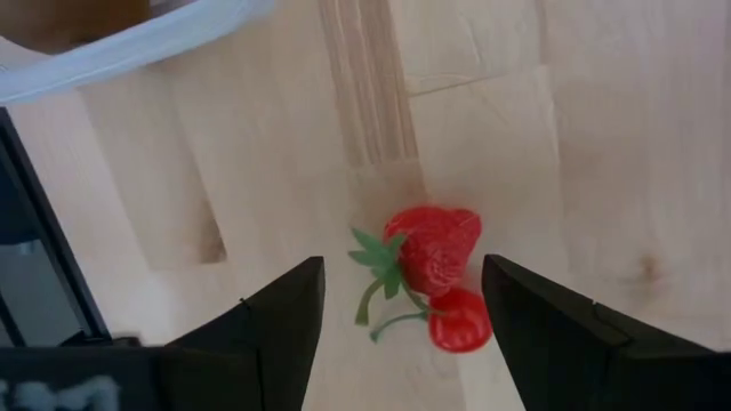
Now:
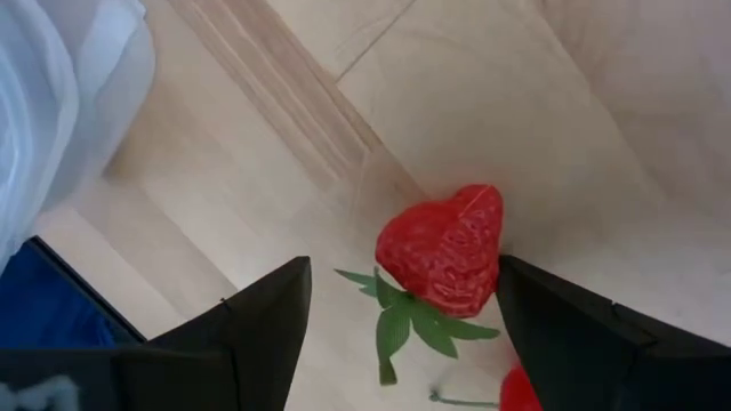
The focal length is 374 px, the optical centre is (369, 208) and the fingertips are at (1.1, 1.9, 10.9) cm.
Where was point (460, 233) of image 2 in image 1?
[457, 237]
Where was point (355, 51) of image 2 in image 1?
[434, 85]
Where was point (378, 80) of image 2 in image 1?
[439, 112]
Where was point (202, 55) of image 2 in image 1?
[314, 23]
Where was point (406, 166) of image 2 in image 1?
[425, 177]
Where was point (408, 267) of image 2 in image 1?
[416, 244]
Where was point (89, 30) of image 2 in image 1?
out of view
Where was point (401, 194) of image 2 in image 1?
[411, 196]
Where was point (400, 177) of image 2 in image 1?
[416, 183]
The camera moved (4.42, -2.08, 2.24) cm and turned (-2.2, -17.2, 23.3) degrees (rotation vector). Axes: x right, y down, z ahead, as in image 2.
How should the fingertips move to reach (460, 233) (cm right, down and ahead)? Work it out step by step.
In image 1: (457, 237)
Lens distortion: small
Without the rotation = (457, 237) rotated by (2.2, 17.2, -23.3) degrees = (587, 159)
Disparity in x = 587 - 460 = 127 px
Pixels from centre = 587 - 369 = 218 px
Depth = (focal length × move right - pixels from centre × move ahead) / disparity = (374 × 4.42 - 218 × 2.24) / 127 = (1653.08 - 488.32) / 127 = 1164.76 / 127 = 9.2 cm
Right of the camera = (x - centre x) × depth / focal length = (460 - 369) × 9.2 / 374 = 2.2 cm
Down from the camera = (y - centre y) × depth / focal length = (233 - 208) × 9.2 / 374 = 0.6 cm
Offset = (right, down, depth) - fingertips = (2.2, 0.6, 9.2) - (1.1, 1.9, 10.9) = (1.1, -1.3, -1.7) cm
Between the fingers? maybe
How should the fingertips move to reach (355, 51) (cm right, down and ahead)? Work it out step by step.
In image 1: (434, 85)
Lens distortion: small
Without the rotation = (434, 85) rotated by (2.2, 17.2, -23.3) degrees = (493, 17)
Disparity in x = 493 - 355 = 138 px
Pixels from centre = 493 - 369 = 124 px
Depth = (focal length × move right - pixels from centre × move ahead) / disparity = (374 × 4.42 - 124 × 2.24) / 138 = (1653.08 - 277.76) / 138 = 1375.32 / 138 = 10.0 cm
Right of the camera = (x - centre x) × depth / focal length = (355 - 369) × 10.0 / 374 = -0.4 cm
Down from the camera = (y - centre y) × depth / focal length = (51 - 208) × 10.0 / 374 = -4.2 cm
Offset = (right, down, depth) - fingertips = (-0.4, -4.2, 10.0) - (1.1, 1.9, 10.9) = (-1.5, -6.1, -0.9) cm
Between the fingers? no
